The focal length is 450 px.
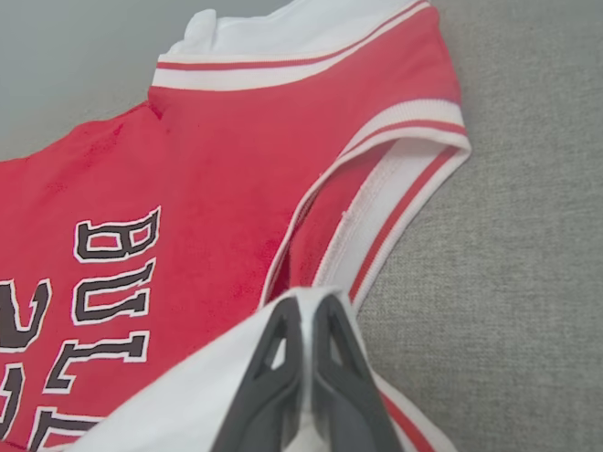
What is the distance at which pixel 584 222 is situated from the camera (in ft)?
0.42

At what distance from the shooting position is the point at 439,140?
0.500 feet

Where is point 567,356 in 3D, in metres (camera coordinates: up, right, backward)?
(-0.034, 0.069, -0.113)

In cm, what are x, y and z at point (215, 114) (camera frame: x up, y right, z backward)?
(5.5, -4.3, -22.8)

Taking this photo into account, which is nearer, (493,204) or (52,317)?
(493,204)

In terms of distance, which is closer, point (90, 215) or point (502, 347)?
point (502, 347)

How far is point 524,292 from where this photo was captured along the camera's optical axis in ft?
0.41

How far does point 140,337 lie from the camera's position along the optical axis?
18.1 centimetres

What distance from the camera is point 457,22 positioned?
0.20 metres

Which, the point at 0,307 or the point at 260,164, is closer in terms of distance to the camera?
the point at 260,164

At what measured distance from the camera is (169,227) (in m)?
0.21

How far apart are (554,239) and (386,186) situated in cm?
5.4

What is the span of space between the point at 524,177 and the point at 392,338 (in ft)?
0.22

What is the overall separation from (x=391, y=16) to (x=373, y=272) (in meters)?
0.12

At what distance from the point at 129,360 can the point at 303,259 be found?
0.09 metres

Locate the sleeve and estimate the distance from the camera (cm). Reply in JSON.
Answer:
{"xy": [155, 435], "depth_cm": 11.7}

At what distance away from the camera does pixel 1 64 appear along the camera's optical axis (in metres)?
0.75

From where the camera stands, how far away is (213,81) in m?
0.24
